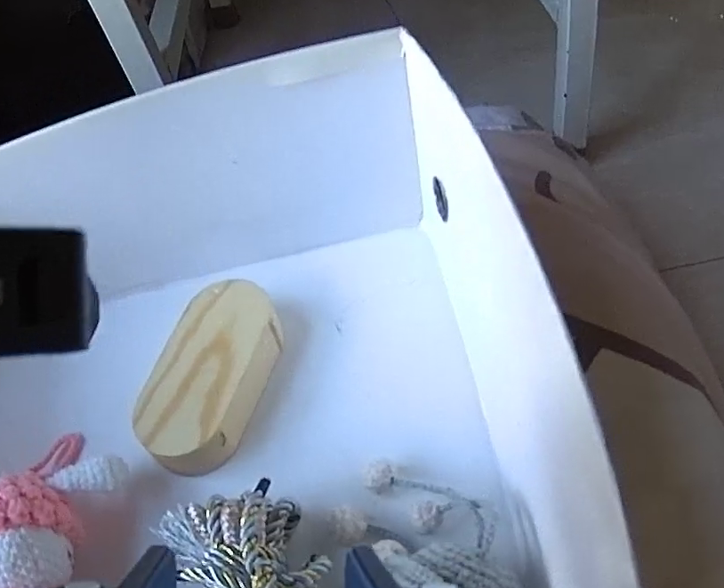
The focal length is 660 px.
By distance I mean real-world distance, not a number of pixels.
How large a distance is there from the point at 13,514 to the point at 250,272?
0.558 ft

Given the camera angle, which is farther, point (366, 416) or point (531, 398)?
point (366, 416)

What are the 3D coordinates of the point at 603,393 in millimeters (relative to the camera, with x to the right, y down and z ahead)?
(107, 40, 277)

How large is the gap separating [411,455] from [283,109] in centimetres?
15.3

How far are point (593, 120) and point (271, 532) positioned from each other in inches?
21.50

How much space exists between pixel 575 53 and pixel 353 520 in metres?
0.413

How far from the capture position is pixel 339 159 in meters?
0.298

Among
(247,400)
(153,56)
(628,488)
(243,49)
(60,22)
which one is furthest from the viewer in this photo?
(243,49)

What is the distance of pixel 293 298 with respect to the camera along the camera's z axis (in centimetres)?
32.6

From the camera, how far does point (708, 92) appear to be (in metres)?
0.638

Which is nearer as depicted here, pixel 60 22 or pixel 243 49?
pixel 60 22

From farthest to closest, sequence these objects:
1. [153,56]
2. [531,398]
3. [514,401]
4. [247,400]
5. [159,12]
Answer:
[159,12]
[153,56]
[247,400]
[514,401]
[531,398]

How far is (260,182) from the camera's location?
29.9 centimetres

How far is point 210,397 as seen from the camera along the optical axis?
27.2 centimetres

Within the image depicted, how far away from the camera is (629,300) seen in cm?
30.6

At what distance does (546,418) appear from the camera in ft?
0.589

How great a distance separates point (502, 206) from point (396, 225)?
14.8cm

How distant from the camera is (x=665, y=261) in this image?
51.6cm

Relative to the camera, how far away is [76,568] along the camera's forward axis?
0.812 feet

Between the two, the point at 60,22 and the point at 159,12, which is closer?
the point at 159,12

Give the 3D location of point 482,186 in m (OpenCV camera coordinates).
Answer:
(0.039, -0.035, 0.212)

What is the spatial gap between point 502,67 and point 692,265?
1.034 ft

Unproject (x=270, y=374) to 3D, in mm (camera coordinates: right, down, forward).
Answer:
(-41, 37, 297)
